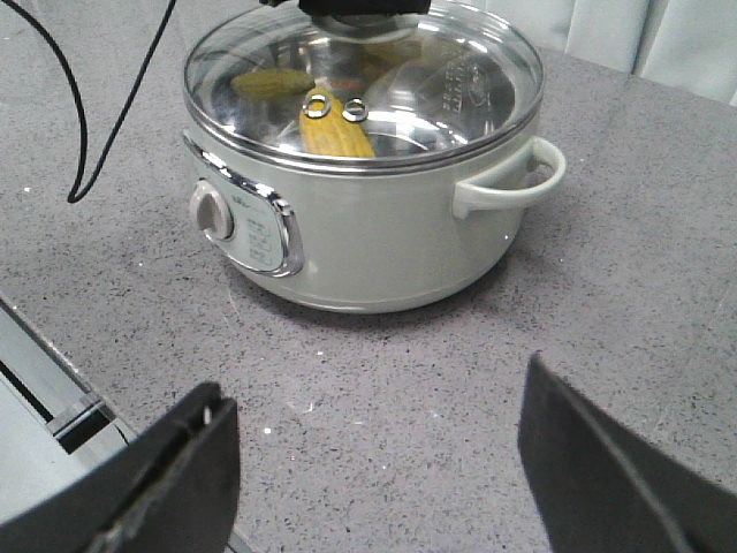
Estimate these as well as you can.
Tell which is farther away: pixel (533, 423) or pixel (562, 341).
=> pixel (562, 341)
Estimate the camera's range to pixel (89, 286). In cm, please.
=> 42.9 centimeters
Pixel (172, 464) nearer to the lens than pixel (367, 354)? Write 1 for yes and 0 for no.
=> 1
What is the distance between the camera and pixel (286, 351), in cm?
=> 38.4 centimeters
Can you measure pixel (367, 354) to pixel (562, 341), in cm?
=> 13.4 centimeters
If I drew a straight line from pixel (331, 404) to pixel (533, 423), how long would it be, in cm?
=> 26.1 centimeters
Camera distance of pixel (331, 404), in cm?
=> 35.5 centimeters
